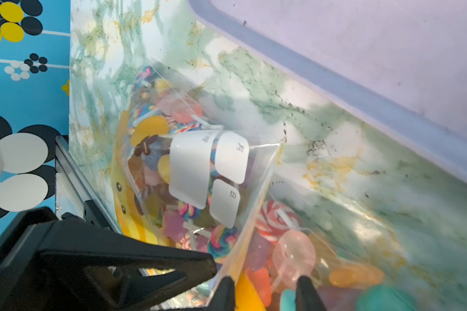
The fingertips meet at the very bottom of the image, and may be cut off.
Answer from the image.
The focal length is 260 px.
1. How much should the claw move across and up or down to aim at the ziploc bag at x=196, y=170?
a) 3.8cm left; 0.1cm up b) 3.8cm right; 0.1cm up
a
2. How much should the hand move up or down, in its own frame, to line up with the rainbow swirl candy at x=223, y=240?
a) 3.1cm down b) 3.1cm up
a
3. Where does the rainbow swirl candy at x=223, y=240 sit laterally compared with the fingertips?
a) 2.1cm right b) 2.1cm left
b
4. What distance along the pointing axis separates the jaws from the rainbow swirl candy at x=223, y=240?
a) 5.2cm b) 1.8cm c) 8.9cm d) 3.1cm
a
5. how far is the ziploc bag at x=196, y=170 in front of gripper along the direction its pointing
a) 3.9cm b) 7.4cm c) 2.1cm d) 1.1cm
b
